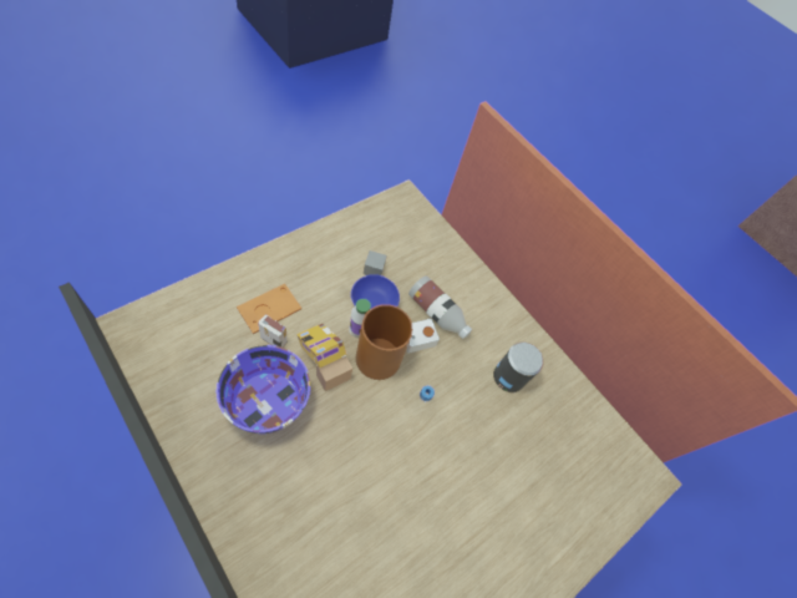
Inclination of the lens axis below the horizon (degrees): 58 degrees
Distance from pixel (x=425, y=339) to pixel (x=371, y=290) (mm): 179 mm
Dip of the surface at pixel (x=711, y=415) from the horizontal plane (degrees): 90 degrees
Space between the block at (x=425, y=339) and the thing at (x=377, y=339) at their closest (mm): 18 mm
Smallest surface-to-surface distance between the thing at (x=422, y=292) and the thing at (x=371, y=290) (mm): 22 mm
